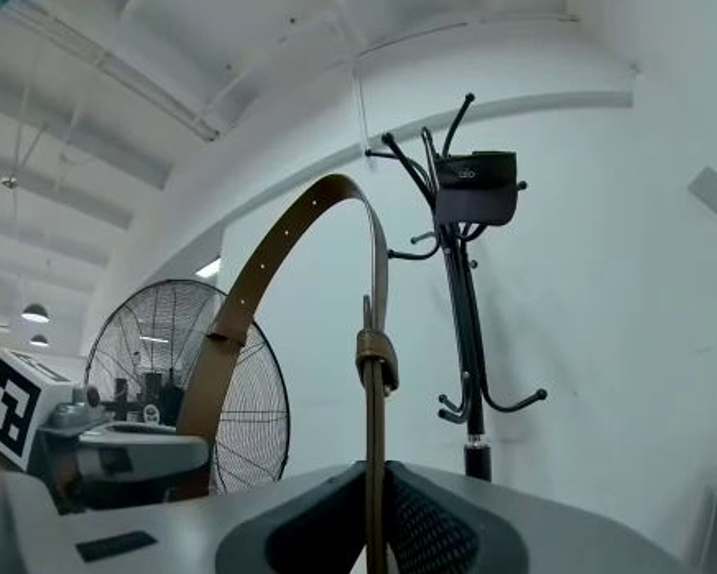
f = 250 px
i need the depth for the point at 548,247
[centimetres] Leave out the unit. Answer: 66.4
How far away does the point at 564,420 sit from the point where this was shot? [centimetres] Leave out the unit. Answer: 47.9
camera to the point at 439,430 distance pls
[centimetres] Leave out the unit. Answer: 62.3
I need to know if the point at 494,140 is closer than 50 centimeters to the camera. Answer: no
